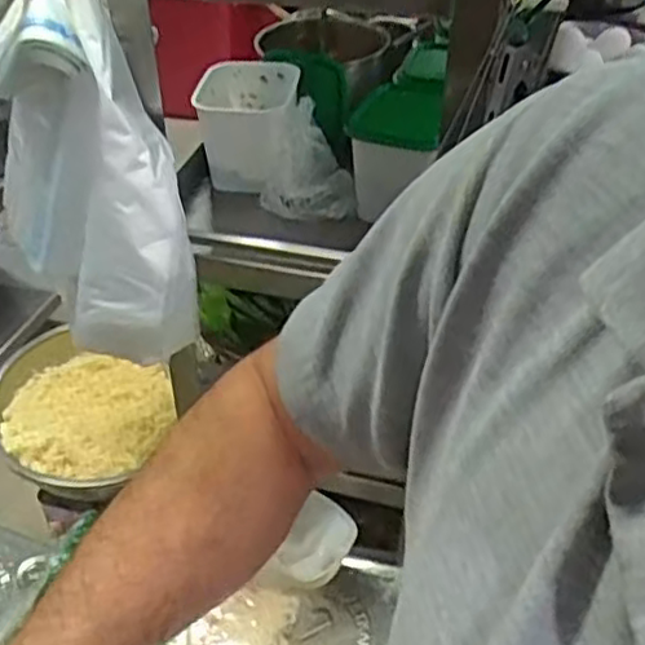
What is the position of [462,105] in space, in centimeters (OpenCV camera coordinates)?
(11.4, -17.8, 66.2)

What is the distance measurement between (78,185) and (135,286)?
10.8 centimetres

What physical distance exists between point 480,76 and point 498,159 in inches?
16.35

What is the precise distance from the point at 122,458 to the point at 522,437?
39.95 inches

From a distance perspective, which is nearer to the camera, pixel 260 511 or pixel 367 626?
pixel 260 511

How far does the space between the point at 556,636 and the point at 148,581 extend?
192 millimetres

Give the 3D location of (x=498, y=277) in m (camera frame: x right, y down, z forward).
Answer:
(0.056, -0.014, 0.259)

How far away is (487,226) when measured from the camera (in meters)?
0.258

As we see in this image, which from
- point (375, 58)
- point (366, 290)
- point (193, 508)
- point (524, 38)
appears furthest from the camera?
point (375, 58)

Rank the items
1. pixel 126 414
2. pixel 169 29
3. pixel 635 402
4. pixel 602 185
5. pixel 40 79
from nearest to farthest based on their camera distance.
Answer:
pixel 635 402
pixel 602 185
pixel 40 79
pixel 169 29
pixel 126 414

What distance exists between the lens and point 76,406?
4.263ft

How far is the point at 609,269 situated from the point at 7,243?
6.741ft

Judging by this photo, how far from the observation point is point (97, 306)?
0.779 meters

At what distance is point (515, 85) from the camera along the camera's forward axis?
636 millimetres

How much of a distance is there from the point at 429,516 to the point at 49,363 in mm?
1146

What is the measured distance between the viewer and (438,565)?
276 millimetres

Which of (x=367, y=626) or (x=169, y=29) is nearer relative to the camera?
(x=169, y=29)

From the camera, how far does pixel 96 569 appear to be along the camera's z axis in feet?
1.143

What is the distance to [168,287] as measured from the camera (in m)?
0.770

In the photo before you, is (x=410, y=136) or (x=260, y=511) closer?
(x=260, y=511)

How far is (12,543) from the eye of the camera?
3.856 ft

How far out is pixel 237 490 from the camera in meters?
0.372

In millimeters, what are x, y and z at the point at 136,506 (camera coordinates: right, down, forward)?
(-85, 83, 368)
